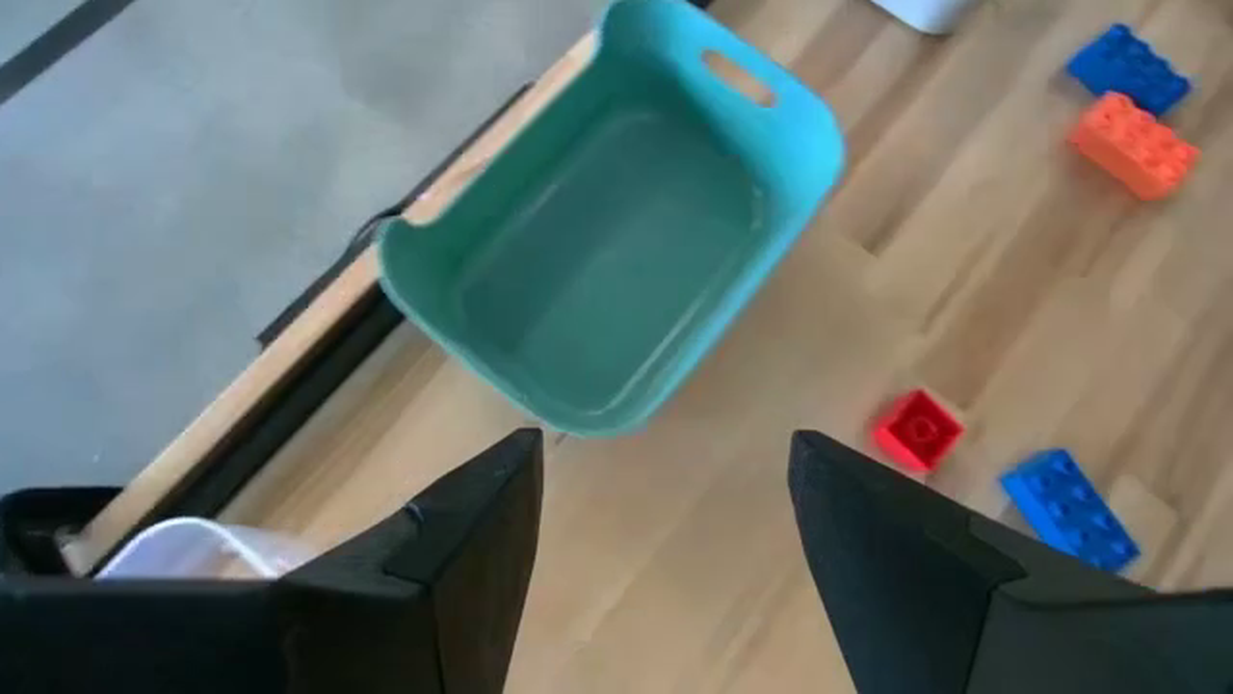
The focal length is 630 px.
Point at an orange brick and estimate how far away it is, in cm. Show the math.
Location: (1120, 135)
Edge pixels: (1088, 111), (1180, 182)
Apparent span = √((1180 - 1088)² + (182 - 111)²) = 116 px
Real span ≈ 6.5 cm
Distance from the camera = focal length × real span / apparent span = 630 × 6.5 / 116 = 35.3 cm
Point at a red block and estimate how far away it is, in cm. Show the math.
Location: (918, 430)
Edge pixels: (890, 409), (944, 456)
Apparent span = √((944 - 890)² + (456 - 409)²) = 72 px
Real span ≈ 3.7 cm
Distance from the camera = focal length × real span / apparent span = 630 × 3.7 / 72 = 32.4 cm
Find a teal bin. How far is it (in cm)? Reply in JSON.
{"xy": [592, 261], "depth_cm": 34.9}
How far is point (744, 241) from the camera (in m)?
0.356
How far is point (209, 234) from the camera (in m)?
1.173
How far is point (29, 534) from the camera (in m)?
0.285
